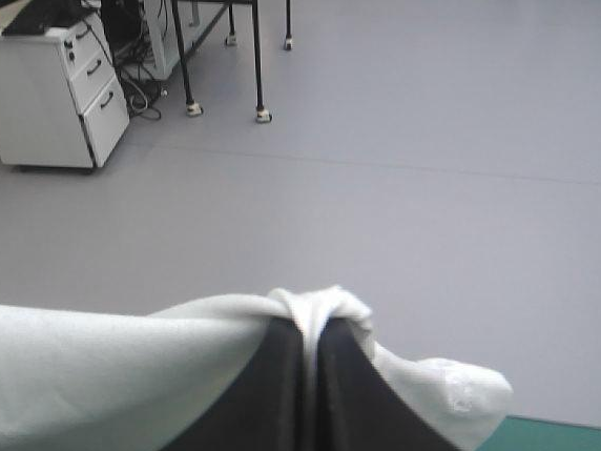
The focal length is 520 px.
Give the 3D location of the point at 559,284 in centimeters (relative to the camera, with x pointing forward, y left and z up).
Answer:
(168.8, -83.4, -18.9)

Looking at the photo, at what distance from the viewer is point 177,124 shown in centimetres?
246.6

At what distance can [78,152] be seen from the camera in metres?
2.08

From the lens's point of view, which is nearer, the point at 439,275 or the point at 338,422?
the point at 338,422

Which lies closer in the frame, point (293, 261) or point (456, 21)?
point (293, 261)

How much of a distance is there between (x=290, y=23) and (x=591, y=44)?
1859mm

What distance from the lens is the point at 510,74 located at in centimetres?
286.5

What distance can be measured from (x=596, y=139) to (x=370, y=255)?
1325 mm

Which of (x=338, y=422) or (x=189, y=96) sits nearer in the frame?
(x=338, y=422)

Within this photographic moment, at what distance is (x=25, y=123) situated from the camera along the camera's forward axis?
6.573 ft

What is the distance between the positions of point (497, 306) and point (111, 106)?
5.581 ft

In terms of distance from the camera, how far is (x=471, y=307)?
1.61 metres

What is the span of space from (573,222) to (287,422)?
209.6 cm

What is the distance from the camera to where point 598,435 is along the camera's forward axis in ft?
1.67

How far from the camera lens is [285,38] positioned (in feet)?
10.79

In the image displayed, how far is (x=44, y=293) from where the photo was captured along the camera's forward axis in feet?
5.42

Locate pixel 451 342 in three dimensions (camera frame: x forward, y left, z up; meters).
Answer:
(1.507, -0.433, -0.335)
